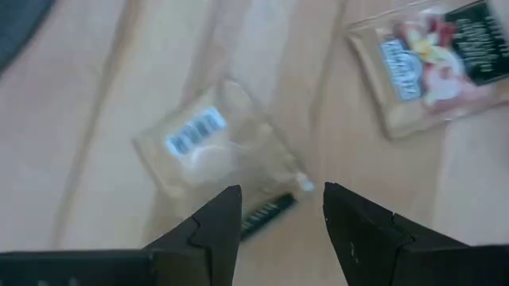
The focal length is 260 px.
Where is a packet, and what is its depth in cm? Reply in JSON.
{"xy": [212, 148], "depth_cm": 13.5}
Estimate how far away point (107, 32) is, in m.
0.14
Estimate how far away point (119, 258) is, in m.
0.04
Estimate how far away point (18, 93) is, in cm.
14.1
